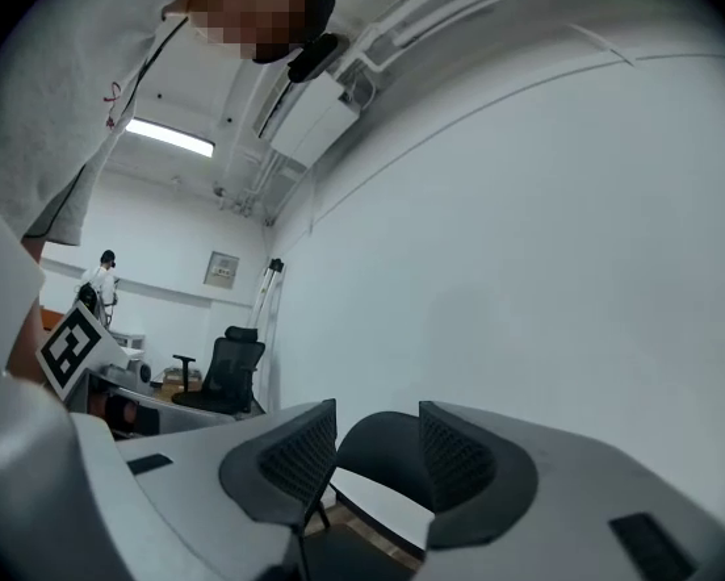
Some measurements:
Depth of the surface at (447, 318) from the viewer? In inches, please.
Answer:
Approx. 26.5 in.
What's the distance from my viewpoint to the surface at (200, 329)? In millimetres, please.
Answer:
Approx. 2499 mm.
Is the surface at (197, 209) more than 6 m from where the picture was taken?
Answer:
No.
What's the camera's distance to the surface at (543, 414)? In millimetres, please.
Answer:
Approx. 361 mm.
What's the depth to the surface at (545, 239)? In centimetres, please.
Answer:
Approx. 46.3 cm.
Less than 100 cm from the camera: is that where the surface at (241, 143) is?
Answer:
No.
